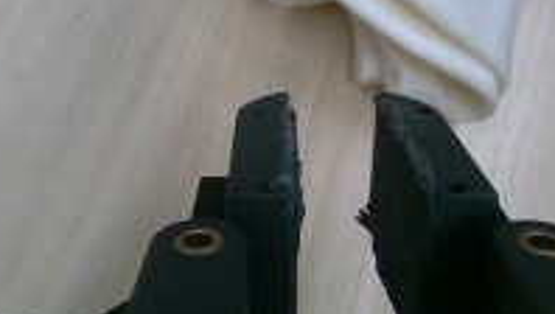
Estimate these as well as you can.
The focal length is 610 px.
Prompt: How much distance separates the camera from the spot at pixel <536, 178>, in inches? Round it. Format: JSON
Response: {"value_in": 6}

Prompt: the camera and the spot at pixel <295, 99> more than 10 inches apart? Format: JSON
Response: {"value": false}

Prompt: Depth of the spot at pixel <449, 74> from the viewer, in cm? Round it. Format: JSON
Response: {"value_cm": 14}

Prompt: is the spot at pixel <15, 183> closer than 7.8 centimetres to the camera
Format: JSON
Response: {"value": false}

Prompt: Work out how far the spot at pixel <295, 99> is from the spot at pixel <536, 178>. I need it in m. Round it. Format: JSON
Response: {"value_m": 0.07}

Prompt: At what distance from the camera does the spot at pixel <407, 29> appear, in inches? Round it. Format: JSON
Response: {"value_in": 5}

